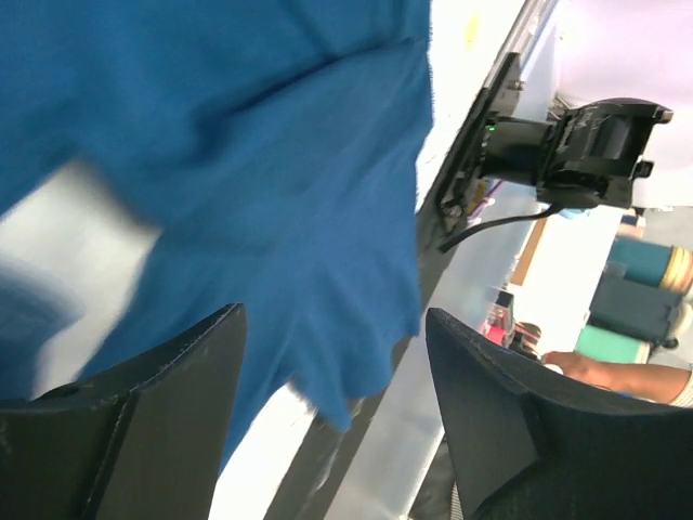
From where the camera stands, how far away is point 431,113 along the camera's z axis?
28.8 cm

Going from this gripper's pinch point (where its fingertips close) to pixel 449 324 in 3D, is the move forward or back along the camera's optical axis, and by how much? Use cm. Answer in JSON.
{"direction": "back", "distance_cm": 2.8}

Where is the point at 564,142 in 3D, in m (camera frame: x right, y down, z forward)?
(0.199, -0.107, 0.370)

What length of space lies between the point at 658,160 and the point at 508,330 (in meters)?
0.654

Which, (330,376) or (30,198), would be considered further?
(330,376)

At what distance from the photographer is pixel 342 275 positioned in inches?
10.96

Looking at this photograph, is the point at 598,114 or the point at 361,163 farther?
the point at 598,114

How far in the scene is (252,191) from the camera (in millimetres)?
182

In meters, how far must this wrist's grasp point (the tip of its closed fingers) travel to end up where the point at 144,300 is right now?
0.072

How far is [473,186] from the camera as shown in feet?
1.449

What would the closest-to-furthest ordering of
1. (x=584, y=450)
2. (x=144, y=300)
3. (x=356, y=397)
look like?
(x=584, y=450) < (x=144, y=300) < (x=356, y=397)

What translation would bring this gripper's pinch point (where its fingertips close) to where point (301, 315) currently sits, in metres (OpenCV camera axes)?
(-0.020, 0.012, 0.101)

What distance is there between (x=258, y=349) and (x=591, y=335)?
2.377m

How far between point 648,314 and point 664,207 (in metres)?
2.195

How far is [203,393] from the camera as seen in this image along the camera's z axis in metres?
0.104

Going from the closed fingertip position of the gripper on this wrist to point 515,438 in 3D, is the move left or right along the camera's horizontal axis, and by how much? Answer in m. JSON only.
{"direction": "right", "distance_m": 0.033}

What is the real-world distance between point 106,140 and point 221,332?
67 mm

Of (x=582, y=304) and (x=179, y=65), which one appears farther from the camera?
(x=582, y=304)

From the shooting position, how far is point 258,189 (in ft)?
0.605

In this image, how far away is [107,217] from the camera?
14.1 centimetres

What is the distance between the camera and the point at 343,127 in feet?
0.686

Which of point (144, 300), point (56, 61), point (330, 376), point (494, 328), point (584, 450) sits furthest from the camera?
point (494, 328)

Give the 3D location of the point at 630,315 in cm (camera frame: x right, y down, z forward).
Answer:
(148.2, 26.2, 212.5)

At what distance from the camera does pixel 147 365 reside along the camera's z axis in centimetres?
9.0

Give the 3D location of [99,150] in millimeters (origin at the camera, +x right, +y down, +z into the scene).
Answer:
(-71, -34, 125)

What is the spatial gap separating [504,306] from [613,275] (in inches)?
70.80

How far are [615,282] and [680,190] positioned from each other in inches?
88.39
